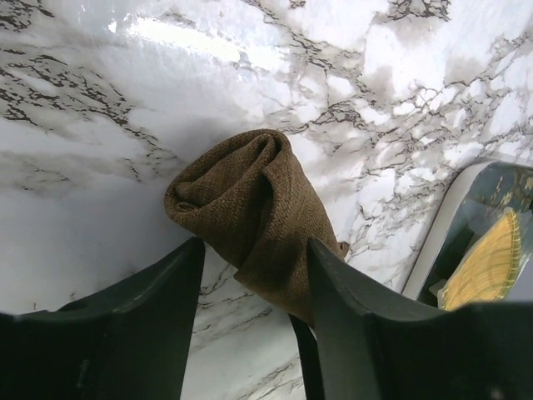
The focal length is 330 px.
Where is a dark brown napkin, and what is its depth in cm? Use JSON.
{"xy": [246, 197], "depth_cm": 12.5}
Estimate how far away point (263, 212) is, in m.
0.130
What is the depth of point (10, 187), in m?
0.107
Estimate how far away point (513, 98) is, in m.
0.318
